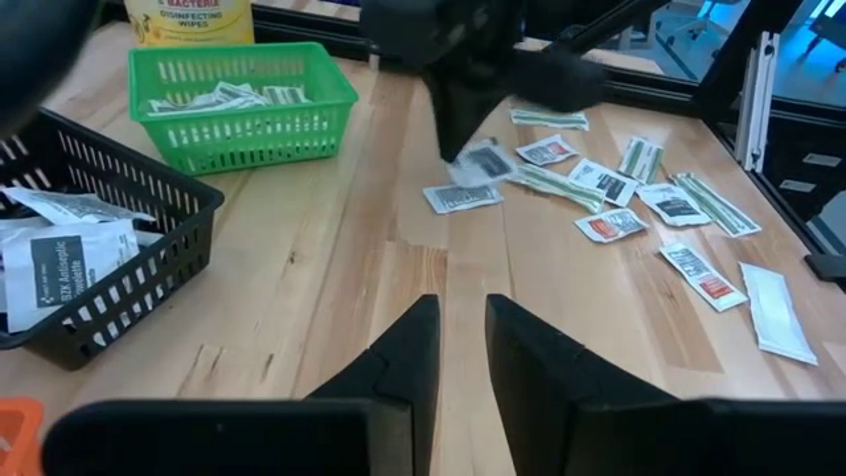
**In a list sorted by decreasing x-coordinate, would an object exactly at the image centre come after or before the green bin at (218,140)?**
before

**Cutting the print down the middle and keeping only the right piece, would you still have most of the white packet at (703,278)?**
yes

